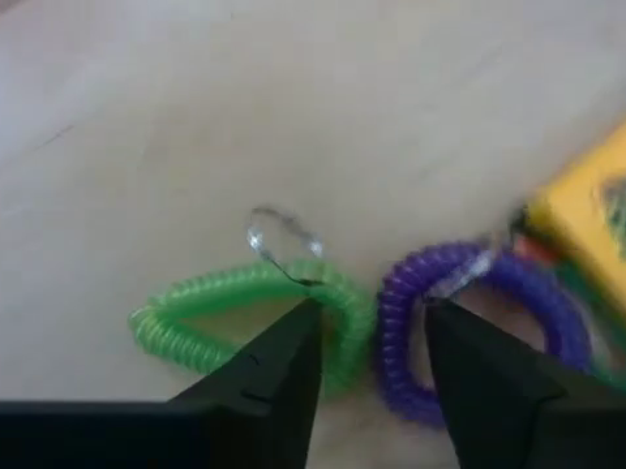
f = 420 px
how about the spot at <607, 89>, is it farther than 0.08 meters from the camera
Yes
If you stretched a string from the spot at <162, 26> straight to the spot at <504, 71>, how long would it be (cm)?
Approximately 9.4 centimeters
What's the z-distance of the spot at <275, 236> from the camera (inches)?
Approximately 4.5 inches
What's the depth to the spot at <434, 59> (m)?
Approximately 0.115 meters
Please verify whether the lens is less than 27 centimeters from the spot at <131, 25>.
Yes
